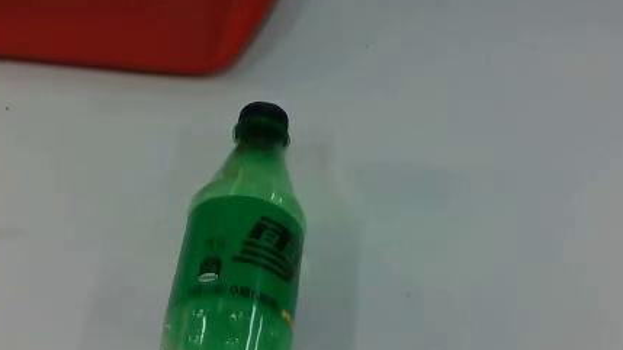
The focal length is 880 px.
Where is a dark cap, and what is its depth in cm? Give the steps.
Location: (259, 118)
Edge pixels: (238, 119), (287, 125)
Size in the image = sqrt((287 - 238)^2 + (125 - 119)^2) = 49 px
True size ≈ 2.7 cm
Depth = focal length * true size / size in the image = 880 * 2.7 / 49 = 48.5 cm
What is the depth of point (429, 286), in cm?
46.5
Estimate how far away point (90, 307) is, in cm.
45.9
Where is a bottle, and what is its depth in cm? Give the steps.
Location: (234, 294)
Edge pixels: (168, 302), (294, 315)
Size in the image = sqrt((294 - 168)^2 + (315 - 302)^2) = 127 px
True size ≈ 5.8 cm
Depth = focal length * true size / size in the image = 880 * 5.8 / 127 = 40.2 cm
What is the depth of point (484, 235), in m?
0.486
